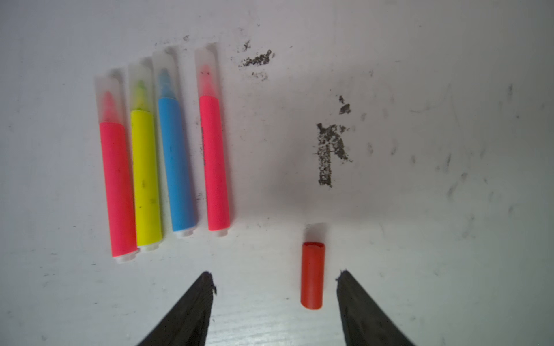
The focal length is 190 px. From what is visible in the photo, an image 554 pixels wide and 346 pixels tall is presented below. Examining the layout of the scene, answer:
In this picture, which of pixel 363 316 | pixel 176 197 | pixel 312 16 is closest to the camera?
pixel 363 316

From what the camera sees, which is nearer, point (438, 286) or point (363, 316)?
point (363, 316)

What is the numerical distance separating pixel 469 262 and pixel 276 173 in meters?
0.155

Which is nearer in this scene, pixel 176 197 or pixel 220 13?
pixel 176 197

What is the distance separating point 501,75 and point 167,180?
0.878ft

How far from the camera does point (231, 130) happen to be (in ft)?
0.510

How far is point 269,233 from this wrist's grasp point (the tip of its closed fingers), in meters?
0.055

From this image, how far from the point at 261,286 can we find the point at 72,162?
0.583 feet

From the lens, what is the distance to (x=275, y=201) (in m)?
0.150

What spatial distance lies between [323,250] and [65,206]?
0.204 m

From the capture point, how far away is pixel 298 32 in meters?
0.160

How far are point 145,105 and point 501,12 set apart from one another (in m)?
0.292

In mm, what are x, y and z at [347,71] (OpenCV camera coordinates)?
(58, -74, 157)

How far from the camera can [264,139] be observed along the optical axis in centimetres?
15.4

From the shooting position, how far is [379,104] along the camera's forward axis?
0.505 ft

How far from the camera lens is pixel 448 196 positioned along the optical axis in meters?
0.147

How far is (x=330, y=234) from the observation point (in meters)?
0.148

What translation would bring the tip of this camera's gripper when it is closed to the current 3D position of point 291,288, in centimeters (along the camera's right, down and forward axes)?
(1.2, 3.2, 5.1)

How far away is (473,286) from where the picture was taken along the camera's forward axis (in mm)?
141

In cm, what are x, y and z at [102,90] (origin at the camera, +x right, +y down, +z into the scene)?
(-13.9, -5.9, 15.5)

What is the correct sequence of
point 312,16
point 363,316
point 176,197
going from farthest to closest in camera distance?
1. point 312,16
2. point 176,197
3. point 363,316

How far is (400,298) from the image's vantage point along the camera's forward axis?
0.142 metres

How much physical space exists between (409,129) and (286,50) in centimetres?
11.4

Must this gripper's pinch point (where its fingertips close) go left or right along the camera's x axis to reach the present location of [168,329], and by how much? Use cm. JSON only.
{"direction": "left", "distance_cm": 3.3}

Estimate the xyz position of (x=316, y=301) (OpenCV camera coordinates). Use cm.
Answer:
(2.9, 8.8, 13.9)

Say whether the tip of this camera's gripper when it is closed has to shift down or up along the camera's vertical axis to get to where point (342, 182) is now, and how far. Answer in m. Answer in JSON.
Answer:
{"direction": "up", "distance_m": 0.041}
